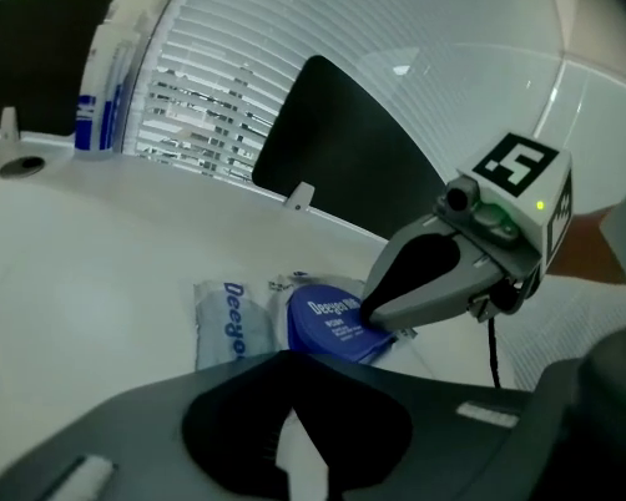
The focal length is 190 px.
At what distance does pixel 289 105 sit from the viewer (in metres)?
0.25

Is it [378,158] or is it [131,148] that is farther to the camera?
[378,158]

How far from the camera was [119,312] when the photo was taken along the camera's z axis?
0.07 m

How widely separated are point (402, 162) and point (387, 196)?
0.283ft

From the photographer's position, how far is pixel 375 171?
387 mm

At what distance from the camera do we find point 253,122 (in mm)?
271

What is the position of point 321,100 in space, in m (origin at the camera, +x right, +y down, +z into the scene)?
(0.018, -0.241, 0.261)

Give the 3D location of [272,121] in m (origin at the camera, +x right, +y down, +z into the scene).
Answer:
(-0.063, -0.216, 0.276)

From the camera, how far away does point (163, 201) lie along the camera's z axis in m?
0.17

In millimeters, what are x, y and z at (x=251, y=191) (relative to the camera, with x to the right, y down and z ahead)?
(-112, -111, 329)

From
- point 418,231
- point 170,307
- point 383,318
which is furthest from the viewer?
point 418,231

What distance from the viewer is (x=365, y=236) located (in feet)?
1.65

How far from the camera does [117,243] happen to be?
0.10 meters

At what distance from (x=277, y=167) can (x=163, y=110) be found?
0.21 m

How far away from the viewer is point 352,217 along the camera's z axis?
0.45 m

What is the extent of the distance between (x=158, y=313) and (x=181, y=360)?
3.4cm

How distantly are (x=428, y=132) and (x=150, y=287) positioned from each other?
1.960 ft

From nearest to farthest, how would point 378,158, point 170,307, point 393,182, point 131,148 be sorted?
point 170,307 → point 131,148 → point 378,158 → point 393,182

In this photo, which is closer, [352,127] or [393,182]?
[352,127]

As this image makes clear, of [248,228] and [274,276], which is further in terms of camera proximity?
[248,228]

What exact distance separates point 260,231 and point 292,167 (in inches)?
6.05

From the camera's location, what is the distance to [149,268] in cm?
10.5

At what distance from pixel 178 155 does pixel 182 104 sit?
0.275 ft
